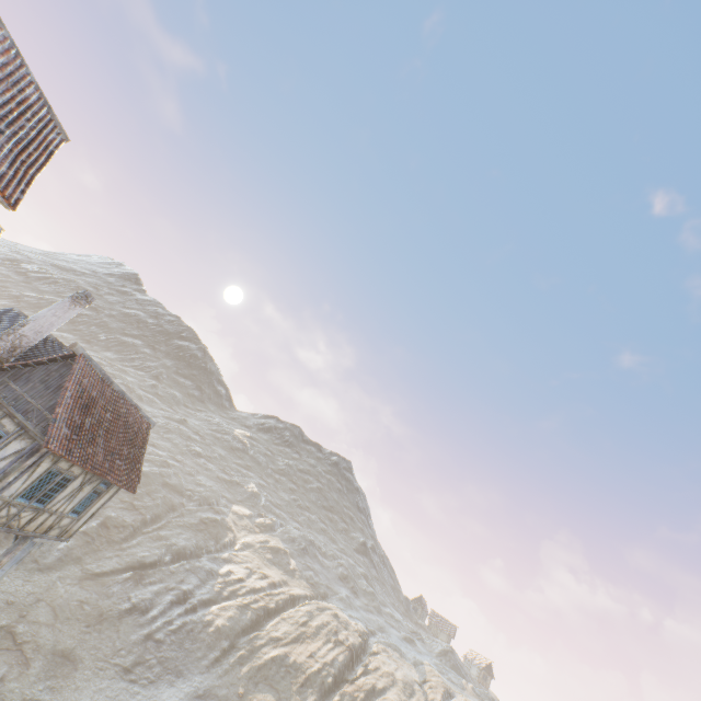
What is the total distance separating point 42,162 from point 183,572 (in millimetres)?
39974

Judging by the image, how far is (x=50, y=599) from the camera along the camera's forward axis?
2611 cm

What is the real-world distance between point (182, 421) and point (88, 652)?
57.6m

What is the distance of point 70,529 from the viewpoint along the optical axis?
15.7 m

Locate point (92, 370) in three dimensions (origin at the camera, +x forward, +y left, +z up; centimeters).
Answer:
(1461, 1075, -84)

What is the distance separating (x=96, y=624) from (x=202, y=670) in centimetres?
906

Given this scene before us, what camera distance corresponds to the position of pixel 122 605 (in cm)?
2931

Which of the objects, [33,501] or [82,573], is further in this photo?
[82,573]

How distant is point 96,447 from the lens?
48.3 ft

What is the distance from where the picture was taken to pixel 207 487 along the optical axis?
58.6 meters

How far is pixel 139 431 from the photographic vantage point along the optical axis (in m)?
18.7

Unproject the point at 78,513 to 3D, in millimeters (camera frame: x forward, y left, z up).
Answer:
(15609, 12122, -7244)

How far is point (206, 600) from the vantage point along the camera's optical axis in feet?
115

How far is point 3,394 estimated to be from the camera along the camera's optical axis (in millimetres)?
12875

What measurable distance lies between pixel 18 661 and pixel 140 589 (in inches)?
419

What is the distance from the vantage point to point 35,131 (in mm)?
9914

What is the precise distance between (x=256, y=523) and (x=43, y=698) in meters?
39.9

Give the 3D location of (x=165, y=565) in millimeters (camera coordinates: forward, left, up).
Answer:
(36906, 19433, -22663)

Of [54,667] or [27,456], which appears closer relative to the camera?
[27,456]

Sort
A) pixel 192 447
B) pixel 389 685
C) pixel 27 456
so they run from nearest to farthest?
pixel 27 456 → pixel 389 685 → pixel 192 447

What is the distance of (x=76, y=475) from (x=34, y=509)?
158cm

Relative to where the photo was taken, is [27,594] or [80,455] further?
[27,594]

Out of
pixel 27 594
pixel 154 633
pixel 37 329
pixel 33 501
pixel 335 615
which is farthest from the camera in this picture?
pixel 335 615
